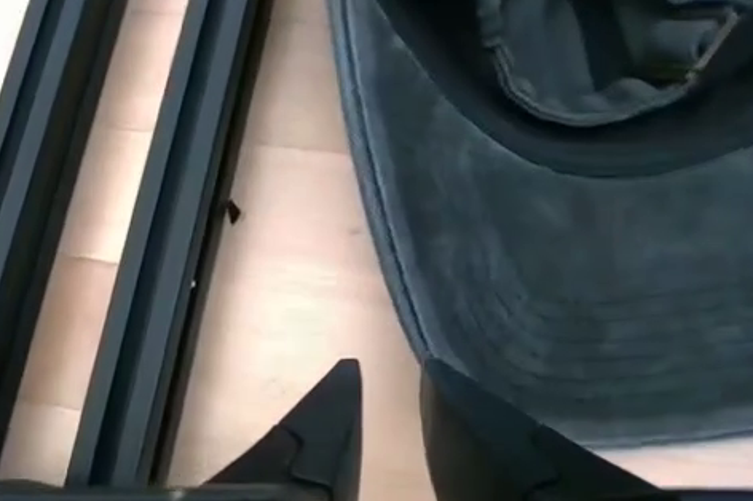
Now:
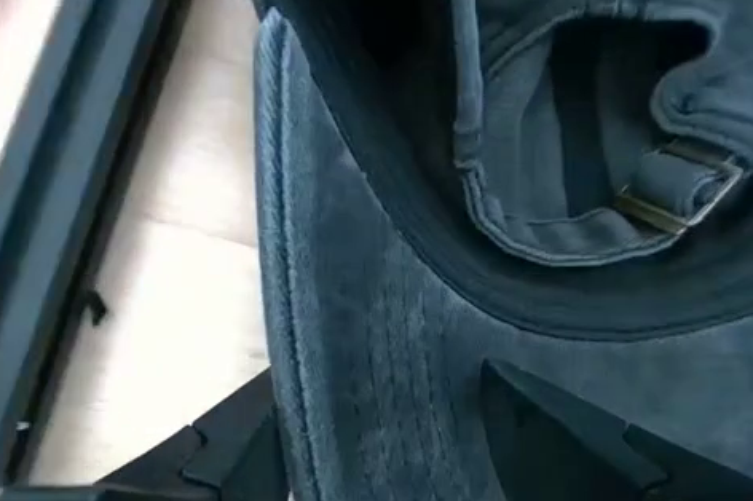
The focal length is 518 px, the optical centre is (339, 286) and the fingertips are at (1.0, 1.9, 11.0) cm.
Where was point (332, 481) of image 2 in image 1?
[409, 258]
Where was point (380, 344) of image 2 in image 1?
[438, 173]
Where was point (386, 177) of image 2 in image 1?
[429, 56]
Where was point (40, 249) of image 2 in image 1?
[191, 171]
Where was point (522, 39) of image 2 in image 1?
out of view
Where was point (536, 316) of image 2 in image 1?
[572, 162]
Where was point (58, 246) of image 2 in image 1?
[203, 168]
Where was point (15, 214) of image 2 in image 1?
[171, 151]
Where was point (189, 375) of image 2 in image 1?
[304, 252]
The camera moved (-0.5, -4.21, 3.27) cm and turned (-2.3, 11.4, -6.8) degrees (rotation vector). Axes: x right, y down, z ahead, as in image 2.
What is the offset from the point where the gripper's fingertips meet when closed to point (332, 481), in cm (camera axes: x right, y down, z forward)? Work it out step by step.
Match in image 1: (409, 258)
Lens distortion: small
Without the rotation = (409, 258) rotated by (2.3, -11.4, 6.8) degrees = (310, 240)
Parallax in y = 240 − 481 = -241 px
Pixels from centre = 240 − 286 = -46 px
Depth = (focal length × move down − pixels from centre × move ahead) / parallax = (518 × (-4.21) − (-46) × 3.27) / (-241) = (-2180.78 − (-150.42)) / (-241) = -2030.36 / (-241) = 8.4 cm
Right of the camera = (x − centre x) × depth / focal length = (332 − 339) × 8.4 / 518 = -0.1 cm
Down from the camera = (y − centre y) × depth / focal length = (481 − 286) × 8.4 / 518 = 3.2 cm
Offset = (right, down, depth) − fingertips = (-0.1, 3.2, 8.4) − (1.0, 1.9, 11.0) = (-1.1, 1.3, -2.6) cm
Would the fingertips close on that exact spot? maybe
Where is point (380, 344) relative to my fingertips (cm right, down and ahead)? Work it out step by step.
Match in image 1: (438, 173)
Lens distortion: small
Without the rotation = (438, 173) rotated by (2.3, -11.4, 6.8) degrees = (348, 160)
Parallax in y = 160 − 344 = -184 px
Pixels from centre = 160 − 286 = -126 px
Depth = (focal length × move down − pixels from centre × move ahead) / parallax = (518 × (-4.21) − (-126) × 3.27) / (-184) = (-2180.78 − (-412.02)) / (-184) = -1768.76 / (-184) = 9.6 cm
Right of the camera = (x − centre x) × depth / focal length = (380 − 339) × 9.6 / 518 = 0.8 cm
Down from the camera = (y − centre y) × depth / focal length = (344 − 286) × 9.6 / 518 = 1.1 cm
Offset = (right, down, depth) − fingertips = (0.8, 1.1, 9.6) − (1.0, 1.9, 11.0) = (-0.2, -0.8, -1.4) cm
Would the fingertips close on that exact spot? maybe
